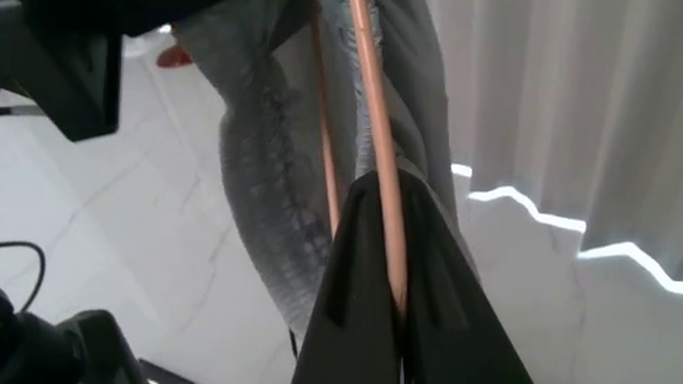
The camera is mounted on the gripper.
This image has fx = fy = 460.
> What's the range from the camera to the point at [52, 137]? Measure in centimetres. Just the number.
238.4
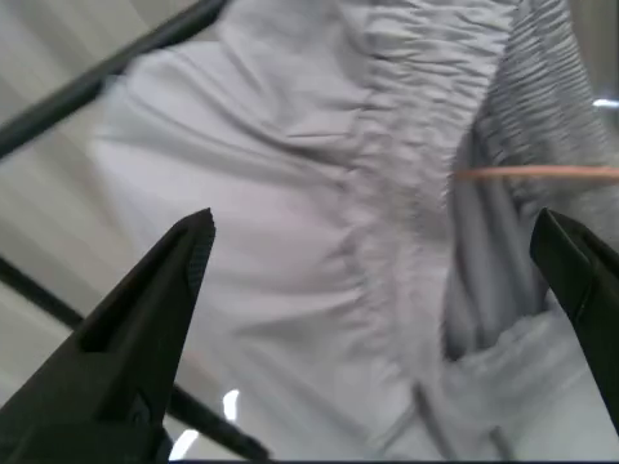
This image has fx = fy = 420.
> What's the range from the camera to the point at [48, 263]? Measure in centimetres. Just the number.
110.3
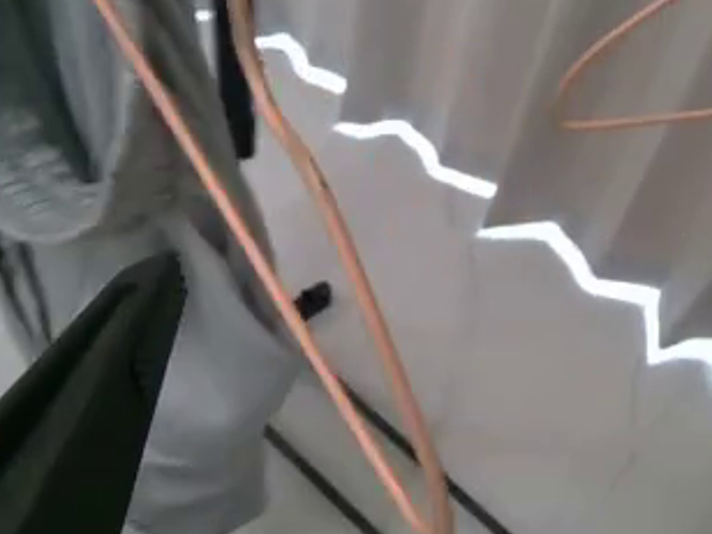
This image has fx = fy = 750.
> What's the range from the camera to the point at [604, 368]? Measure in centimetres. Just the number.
134.2
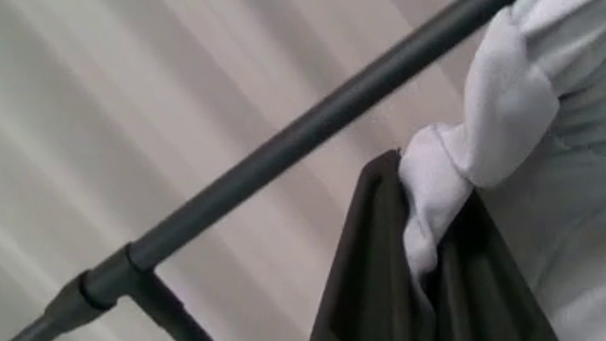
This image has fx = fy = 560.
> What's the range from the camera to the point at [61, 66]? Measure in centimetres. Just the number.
102.4
